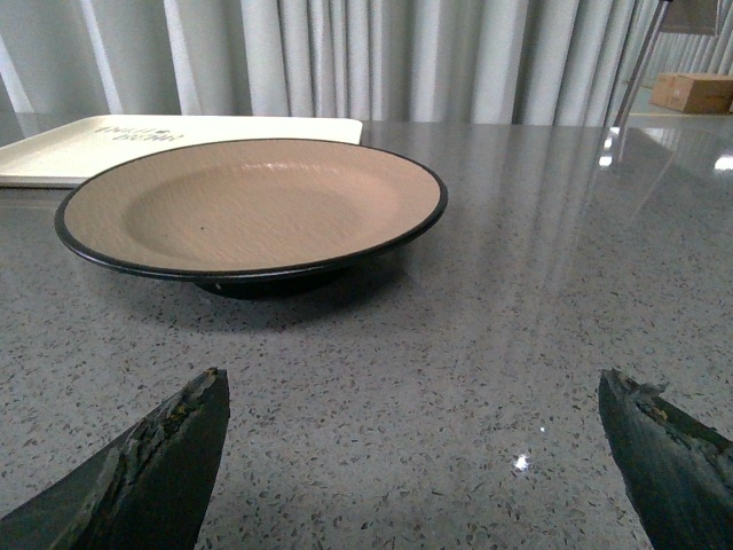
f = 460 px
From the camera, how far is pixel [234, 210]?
Roughly 32.9 cm
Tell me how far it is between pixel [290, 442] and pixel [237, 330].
Roughly 8.1 cm
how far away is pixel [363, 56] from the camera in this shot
Roughly 65.8 cm
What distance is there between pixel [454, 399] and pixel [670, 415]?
Roughly 11.9 cm
